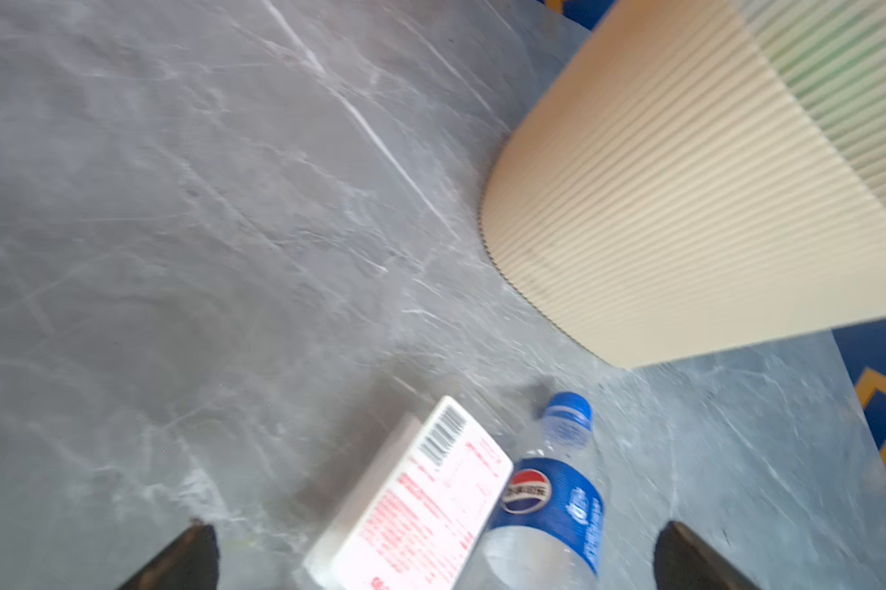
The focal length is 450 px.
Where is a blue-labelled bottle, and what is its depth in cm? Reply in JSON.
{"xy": [527, 589], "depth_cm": 19.8}
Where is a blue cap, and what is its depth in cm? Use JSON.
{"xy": [571, 400], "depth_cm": 29.6}
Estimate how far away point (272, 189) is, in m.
0.272
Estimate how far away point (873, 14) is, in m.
0.152
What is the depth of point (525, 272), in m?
0.325
